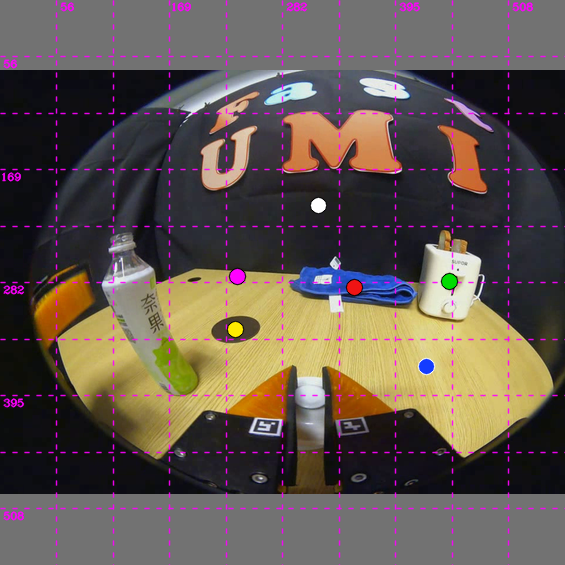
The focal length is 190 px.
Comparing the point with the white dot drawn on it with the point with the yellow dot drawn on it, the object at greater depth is the point with the white dot drawn on it.
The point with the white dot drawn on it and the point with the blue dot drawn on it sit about 537 millimetres from each other.
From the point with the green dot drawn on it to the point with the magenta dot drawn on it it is 646 millimetres.
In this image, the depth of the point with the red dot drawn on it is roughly 454 millimetres.
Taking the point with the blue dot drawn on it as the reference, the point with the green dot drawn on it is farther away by 75 millimetres.
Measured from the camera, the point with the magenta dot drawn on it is 679 millimetres away.
